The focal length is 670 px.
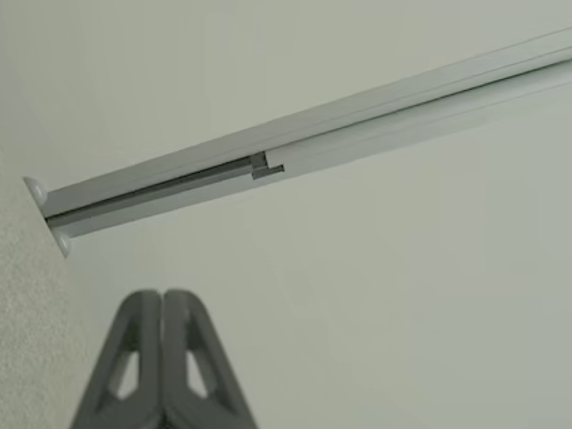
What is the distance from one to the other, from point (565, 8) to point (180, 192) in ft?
1.398

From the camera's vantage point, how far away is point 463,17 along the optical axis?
2.285 feet

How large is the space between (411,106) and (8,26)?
428mm

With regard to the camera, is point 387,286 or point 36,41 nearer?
point 36,41

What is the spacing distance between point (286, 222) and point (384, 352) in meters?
0.220

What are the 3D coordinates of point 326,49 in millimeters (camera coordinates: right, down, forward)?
(38, -167, 703)

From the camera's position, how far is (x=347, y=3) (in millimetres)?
684

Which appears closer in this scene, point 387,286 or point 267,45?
point 267,45

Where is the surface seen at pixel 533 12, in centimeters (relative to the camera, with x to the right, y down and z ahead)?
(23.3, -19.3, 69.8)

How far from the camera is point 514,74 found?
0.723 m

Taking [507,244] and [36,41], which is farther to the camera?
[507,244]

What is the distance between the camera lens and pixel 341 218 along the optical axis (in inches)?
30.91

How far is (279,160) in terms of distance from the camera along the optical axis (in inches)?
29.74

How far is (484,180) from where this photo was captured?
2.531 ft

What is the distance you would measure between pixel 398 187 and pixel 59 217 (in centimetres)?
39.6

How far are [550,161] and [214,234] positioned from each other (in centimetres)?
37.0

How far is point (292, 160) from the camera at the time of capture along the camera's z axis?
75.5 cm

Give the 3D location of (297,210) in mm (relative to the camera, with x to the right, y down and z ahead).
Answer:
(12, -6, 778)

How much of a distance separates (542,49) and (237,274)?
0.395m

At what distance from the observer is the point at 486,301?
0.835 m

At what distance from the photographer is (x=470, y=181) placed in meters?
0.772
